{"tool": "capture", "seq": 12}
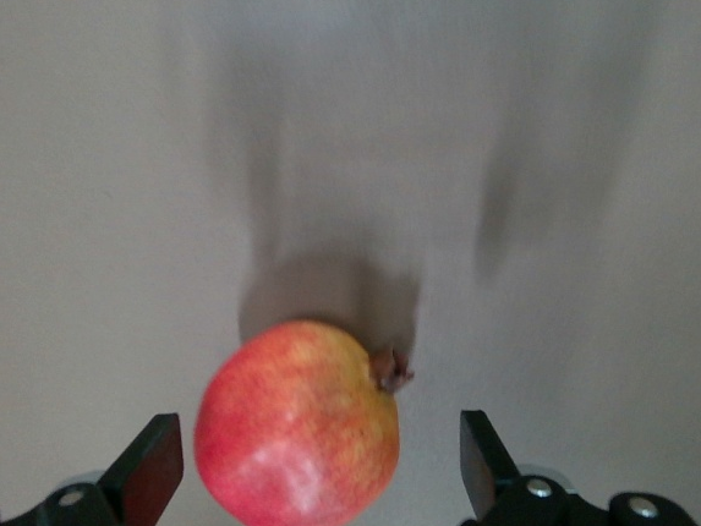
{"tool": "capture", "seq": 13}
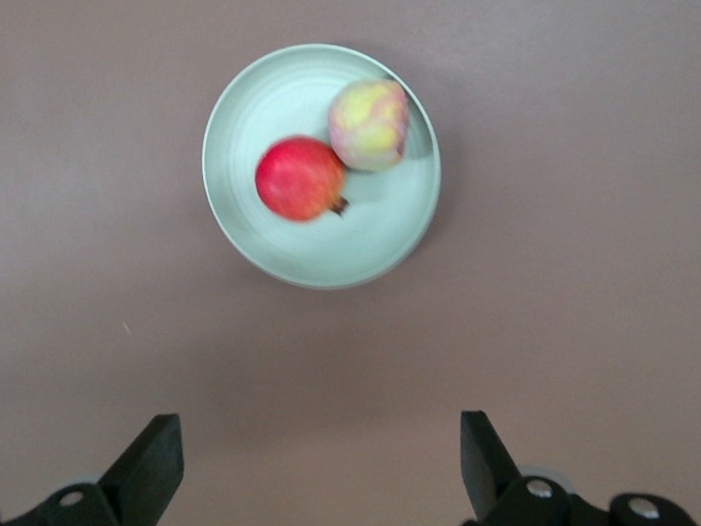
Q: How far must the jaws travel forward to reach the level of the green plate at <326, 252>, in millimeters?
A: 325 mm
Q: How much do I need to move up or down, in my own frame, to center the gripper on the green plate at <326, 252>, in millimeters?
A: Up by 17 mm
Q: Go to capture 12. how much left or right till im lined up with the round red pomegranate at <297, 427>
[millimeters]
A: Left by 7 mm
